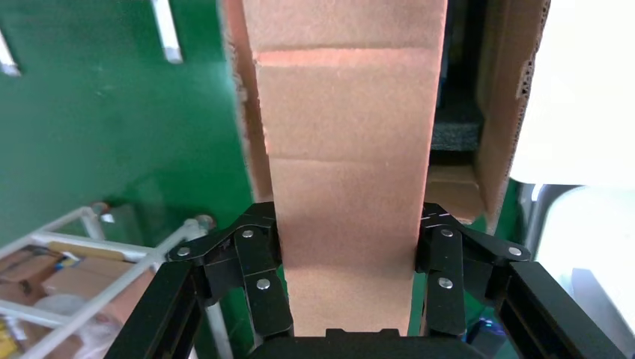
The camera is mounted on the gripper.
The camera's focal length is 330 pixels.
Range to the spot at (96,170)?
It's roughly 1701 mm from the lens.

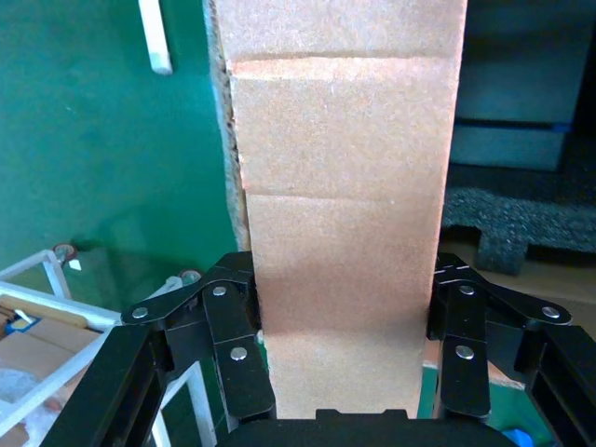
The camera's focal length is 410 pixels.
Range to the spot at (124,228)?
It's roughly 1623 mm from the lens.

